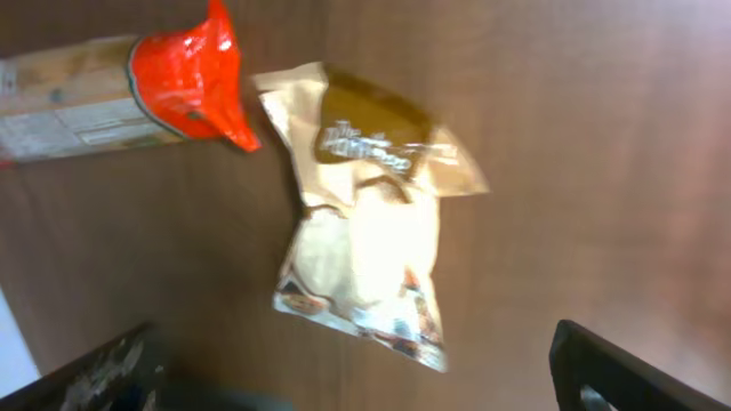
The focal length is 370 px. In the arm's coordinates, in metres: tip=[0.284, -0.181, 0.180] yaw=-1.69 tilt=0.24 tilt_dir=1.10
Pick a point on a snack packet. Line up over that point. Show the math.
Snack packet: at (382, 160)
Where the gripper would land: (414, 187)
Offset right in the picture ~ -0.018 m
Offset up in the picture ~ 0.017 m
Picture right, in the arm's axes = (cos(yaw), sin(yaw)) = (cos(-1.69), sin(-1.69)) = (-0.119, -0.993)
Picture up, in the arm's axes = (-sin(yaw), cos(yaw)) = (0.993, -0.119)
Move = offset right * picture right + offset up * picture up = -0.018 * (-0.119, -0.993) + 0.017 * (0.993, -0.119) = (0.019, 0.016) m
Target = tip + move = (0.284, -0.181) + (0.019, 0.016) = (0.303, -0.165) m
Length of the move = sqrt(0.019**2 + 0.016**2) = 0.025 m
Lined up to begin with (within 0.02 m)? 0.025 >= 0.02, so no
